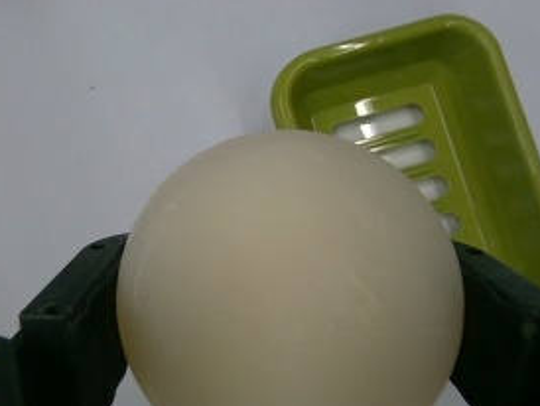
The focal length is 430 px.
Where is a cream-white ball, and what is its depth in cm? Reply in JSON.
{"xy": [290, 286], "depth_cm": 7.0}
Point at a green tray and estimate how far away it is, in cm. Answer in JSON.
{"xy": [406, 89], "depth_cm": 19.5}
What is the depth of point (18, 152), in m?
0.21
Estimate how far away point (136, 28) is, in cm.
21.6
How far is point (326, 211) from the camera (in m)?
0.07
